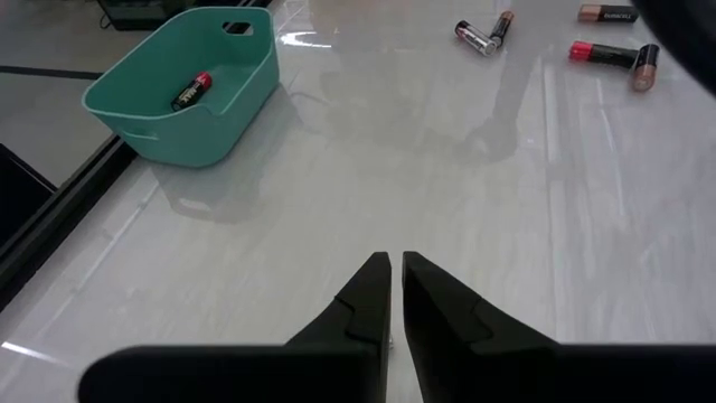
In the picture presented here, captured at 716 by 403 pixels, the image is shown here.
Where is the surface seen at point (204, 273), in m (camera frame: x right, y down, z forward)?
(-0.099, 0.044, 0.229)

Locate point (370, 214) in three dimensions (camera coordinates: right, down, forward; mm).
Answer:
(7, 6, 242)

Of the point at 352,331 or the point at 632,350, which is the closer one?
the point at 632,350

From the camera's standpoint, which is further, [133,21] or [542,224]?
[133,21]

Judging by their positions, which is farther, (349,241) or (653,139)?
(653,139)

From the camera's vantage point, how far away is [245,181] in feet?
0.899

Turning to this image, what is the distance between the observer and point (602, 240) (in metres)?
0.211

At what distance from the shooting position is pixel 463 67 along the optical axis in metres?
0.329

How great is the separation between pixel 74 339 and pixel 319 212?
6.47 inches

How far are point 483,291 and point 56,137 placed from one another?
7.386 ft

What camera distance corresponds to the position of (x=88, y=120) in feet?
5.989

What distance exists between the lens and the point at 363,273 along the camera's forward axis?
8.8 centimetres

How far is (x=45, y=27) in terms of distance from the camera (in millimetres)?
2622

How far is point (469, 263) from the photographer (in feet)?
0.697

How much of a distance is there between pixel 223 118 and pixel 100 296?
5.65 inches

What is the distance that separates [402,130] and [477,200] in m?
0.087

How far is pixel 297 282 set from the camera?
218 millimetres

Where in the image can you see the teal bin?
(242, 77)
